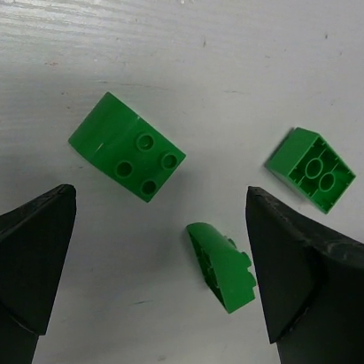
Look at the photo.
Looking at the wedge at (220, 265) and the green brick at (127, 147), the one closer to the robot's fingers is the green brick.
